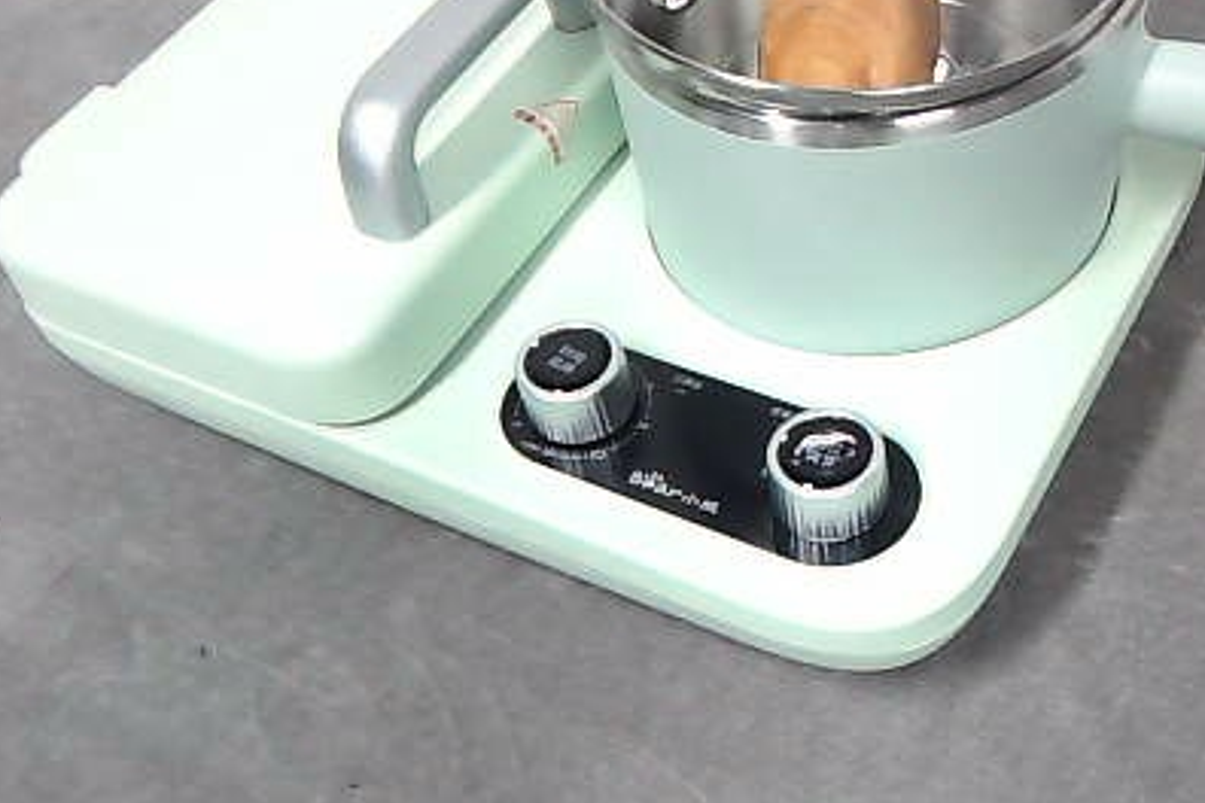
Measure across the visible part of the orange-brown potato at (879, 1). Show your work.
Real size ≈ 4.6 cm
Edge pixels: (771, 1), (938, 1)
Size in pixels = 938 − 771 = 167 px
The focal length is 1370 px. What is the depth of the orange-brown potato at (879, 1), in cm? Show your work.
Distance from the camera = focal length × real size / size in pixels = 1370 × 4.6 / 167 = 37.7 cm
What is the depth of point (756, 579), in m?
0.378
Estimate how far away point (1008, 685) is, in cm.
41.2
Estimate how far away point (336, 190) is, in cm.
43.8
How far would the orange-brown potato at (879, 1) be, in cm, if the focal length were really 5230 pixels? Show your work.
Distance from the camera = focal length × real size / size in pixels = 5230 × 4.6 / 167 = 144.1 cm
